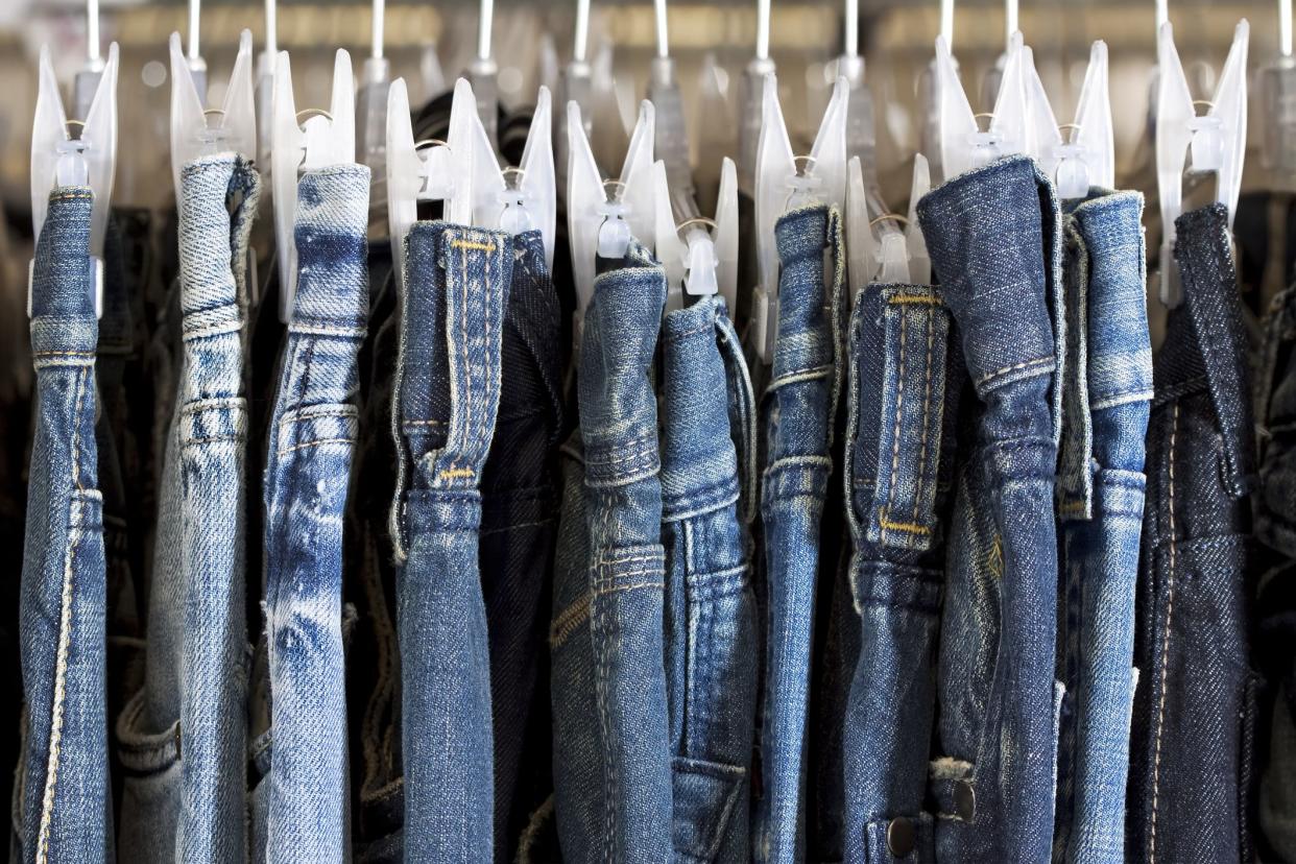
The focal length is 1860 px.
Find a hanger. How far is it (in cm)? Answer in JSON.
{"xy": [791, 192], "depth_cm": 43.2}
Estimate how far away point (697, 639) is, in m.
0.40
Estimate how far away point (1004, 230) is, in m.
0.38
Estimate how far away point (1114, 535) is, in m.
0.39
